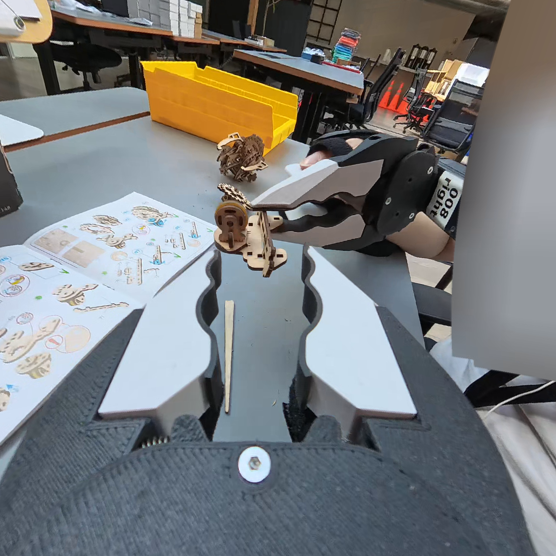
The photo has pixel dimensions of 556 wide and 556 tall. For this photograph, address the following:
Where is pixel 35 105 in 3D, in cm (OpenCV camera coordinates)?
(-46.0, -32.9, 49.0)

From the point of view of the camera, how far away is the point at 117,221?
306 mm

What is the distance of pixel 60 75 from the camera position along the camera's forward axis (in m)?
2.80

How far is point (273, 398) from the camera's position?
0.683 ft

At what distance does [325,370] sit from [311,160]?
7.31 inches

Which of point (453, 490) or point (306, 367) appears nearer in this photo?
point (453, 490)

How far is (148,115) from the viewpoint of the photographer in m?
0.60

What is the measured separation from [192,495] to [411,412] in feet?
0.16

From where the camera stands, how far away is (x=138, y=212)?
330 mm

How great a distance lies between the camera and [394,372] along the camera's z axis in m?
0.07

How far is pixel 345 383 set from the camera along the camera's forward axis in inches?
2.75

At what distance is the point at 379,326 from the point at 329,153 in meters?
0.17

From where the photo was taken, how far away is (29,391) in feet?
0.53

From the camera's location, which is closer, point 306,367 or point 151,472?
point 151,472

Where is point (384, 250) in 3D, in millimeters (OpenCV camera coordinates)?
(150, -39, 392)

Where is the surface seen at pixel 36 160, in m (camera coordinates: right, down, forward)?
(-0.332, -0.162, 0.357)

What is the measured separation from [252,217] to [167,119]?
52.7 cm

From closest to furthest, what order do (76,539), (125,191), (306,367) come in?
(76,539) → (306,367) → (125,191)

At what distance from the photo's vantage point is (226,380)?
20.6 cm

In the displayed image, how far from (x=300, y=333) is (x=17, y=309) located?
0.23m

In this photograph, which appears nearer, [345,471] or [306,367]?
[345,471]

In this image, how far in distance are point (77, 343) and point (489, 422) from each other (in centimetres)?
37.8

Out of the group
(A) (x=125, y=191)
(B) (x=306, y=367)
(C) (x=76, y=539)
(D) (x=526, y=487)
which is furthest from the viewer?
(A) (x=125, y=191)
